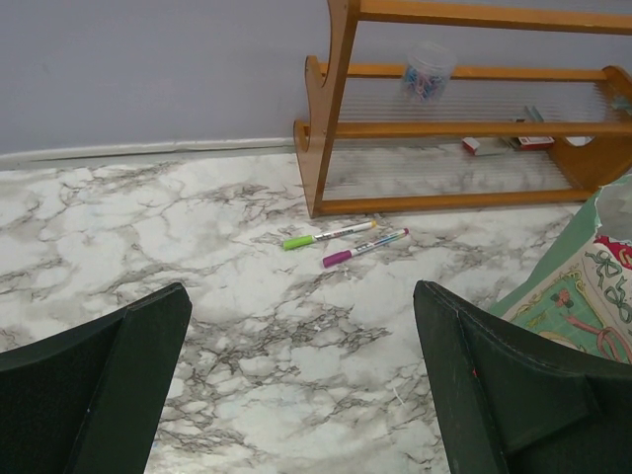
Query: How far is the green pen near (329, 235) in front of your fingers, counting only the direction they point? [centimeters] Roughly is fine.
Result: 27 cm
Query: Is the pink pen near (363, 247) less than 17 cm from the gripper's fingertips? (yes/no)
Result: No
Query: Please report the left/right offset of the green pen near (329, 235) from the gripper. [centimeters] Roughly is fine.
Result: 2 cm to the right
